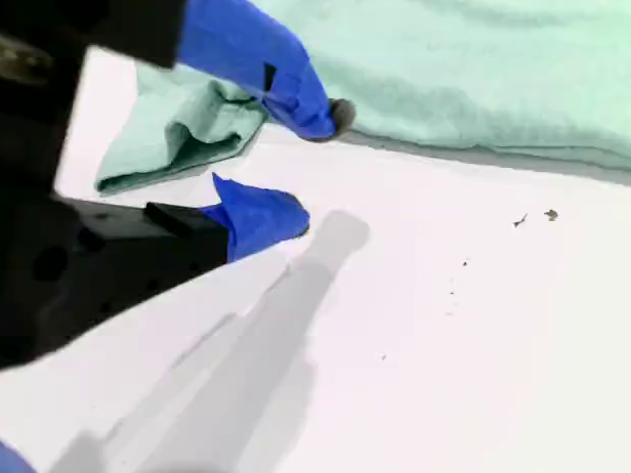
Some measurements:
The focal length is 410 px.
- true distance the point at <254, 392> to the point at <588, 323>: 90 mm.
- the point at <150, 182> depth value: 186 mm.
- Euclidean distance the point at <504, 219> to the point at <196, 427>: 110 mm.
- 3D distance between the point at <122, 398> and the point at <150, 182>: 95 mm.
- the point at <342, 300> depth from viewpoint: 123 mm.
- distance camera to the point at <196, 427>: 119 mm.
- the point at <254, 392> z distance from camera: 118 mm.
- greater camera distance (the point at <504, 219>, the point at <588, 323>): The point at <504, 219>.
